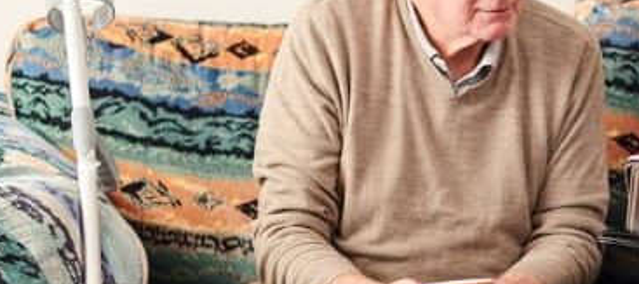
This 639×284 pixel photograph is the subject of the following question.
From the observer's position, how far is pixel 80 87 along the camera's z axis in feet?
6.34

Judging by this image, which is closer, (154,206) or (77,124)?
(77,124)

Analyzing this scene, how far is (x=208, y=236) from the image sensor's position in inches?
99.9

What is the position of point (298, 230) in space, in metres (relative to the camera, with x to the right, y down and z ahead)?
(-0.03, 0.11, 2.07)

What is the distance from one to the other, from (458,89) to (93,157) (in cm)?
52

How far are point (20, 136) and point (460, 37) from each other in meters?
0.78

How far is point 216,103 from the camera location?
262cm

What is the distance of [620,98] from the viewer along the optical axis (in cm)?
259

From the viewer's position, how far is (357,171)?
2128 mm

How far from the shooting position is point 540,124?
2.14m

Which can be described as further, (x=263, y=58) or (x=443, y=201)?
(x=263, y=58)

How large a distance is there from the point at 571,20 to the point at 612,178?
39cm

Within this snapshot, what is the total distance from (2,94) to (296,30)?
0.73 meters

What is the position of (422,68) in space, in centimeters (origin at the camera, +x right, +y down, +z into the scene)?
(14, -10, 216)

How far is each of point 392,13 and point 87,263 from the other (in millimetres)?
580

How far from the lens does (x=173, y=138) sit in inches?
102

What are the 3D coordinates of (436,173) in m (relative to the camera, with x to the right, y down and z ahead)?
(0.15, 0.04, 2.12)

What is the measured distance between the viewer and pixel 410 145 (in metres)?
2.13

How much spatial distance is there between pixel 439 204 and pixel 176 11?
104 cm

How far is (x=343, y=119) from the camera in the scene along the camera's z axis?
2.14 m

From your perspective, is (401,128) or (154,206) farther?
(154,206)
